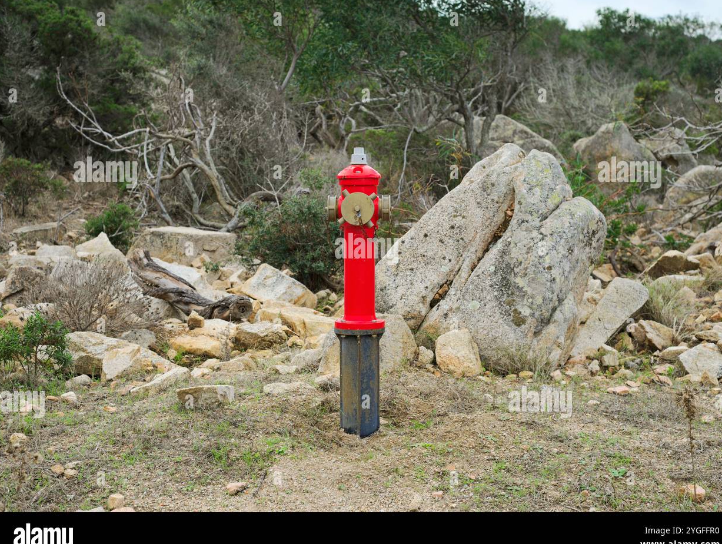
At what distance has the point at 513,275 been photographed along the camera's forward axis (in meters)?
5.73

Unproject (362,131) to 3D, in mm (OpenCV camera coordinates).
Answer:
(29, -3329, 17474)

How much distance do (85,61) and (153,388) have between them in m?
14.1

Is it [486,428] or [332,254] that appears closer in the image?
[486,428]

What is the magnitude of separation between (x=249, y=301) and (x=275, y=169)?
237 inches

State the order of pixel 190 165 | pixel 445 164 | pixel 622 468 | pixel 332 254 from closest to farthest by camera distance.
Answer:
1. pixel 622 468
2. pixel 332 254
3. pixel 190 165
4. pixel 445 164

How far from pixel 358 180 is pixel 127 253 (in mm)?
7313

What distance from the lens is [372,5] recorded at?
14703mm

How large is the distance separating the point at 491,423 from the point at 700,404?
1.66m

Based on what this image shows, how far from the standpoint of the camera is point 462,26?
1519 centimetres

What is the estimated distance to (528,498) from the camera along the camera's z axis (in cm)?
341

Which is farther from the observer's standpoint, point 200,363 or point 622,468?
point 200,363

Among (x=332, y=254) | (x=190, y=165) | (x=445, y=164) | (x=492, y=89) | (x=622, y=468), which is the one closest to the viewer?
(x=622, y=468)

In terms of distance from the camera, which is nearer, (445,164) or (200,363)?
(200,363)

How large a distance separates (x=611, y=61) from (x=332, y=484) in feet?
89.9

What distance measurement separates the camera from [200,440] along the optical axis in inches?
158

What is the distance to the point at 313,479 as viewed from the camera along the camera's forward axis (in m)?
3.58

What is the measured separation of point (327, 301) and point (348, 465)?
15.9 feet

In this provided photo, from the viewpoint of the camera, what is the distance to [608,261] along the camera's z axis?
32.3ft

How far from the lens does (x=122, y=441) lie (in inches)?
160

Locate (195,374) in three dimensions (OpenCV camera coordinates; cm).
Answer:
(-122, 75, 542)

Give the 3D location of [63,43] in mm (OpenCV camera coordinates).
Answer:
(-6797, -5205, 16881)

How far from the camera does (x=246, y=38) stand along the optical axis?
19.9 metres
